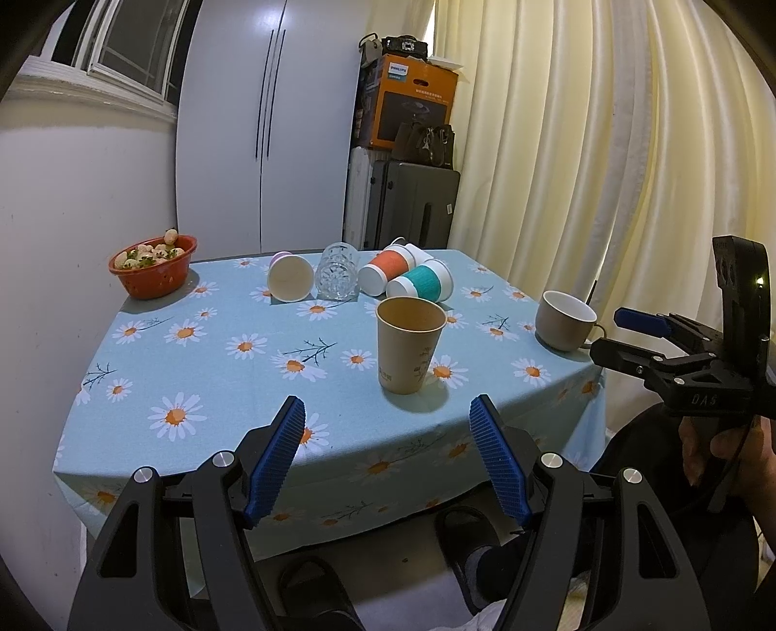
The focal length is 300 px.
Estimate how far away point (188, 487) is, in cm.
6.4
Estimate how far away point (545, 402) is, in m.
0.369
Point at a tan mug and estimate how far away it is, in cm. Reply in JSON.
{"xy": [565, 319], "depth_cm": 38.8}
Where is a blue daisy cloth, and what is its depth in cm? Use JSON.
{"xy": [218, 359], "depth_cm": 31.8}
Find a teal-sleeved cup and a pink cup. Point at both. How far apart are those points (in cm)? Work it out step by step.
Teal-sleeved cup: at (423, 285), depth ≈ 44.9 cm
Pink cup: at (290, 278), depth ≈ 43.9 cm
Difference in the image plane ≈ 20.4 cm
Depth difference = 44.9 − 43.9 = 1.0 cm
Total distance = √(difference in the image plane² + depth difference²) = √(20.4² + 1.0²) = 20.4 cm
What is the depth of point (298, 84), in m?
1.176
